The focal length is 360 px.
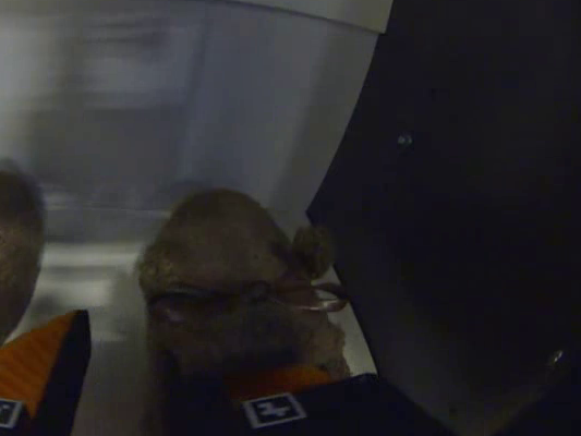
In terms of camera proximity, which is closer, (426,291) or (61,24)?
(61,24)

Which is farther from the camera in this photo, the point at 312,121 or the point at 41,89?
the point at 312,121

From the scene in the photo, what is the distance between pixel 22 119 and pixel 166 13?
0.106 m

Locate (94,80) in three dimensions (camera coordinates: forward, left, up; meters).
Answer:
(0.147, 0.095, 0.080)

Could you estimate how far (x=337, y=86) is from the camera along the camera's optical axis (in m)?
0.202

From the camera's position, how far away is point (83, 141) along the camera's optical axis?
17.2cm

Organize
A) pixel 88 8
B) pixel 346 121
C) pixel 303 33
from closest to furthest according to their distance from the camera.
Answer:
1. pixel 88 8
2. pixel 303 33
3. pixel 346 121

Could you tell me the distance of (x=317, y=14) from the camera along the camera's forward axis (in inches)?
6.36

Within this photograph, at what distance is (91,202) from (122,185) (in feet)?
0.090

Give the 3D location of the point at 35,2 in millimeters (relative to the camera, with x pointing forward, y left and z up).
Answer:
(102, 107, 113)

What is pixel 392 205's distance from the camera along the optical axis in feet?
0.656

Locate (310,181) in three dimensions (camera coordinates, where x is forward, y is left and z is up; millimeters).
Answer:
(259, -15, 29)

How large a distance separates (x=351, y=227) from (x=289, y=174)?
0.060 meters

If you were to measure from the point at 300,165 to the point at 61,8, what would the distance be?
0.599 feet

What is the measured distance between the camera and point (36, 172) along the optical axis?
0.581ft

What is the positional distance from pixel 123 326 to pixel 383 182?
0.546 feet

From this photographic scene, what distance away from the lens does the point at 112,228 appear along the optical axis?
204 millimetres

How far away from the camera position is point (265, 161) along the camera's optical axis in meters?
0.230

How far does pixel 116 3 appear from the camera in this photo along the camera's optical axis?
0.396 ft

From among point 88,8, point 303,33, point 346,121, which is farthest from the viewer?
point 346,121

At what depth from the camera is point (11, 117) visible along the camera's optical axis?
0.467 feet

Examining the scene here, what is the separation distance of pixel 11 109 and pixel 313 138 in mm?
185

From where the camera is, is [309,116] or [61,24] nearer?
[61,24]
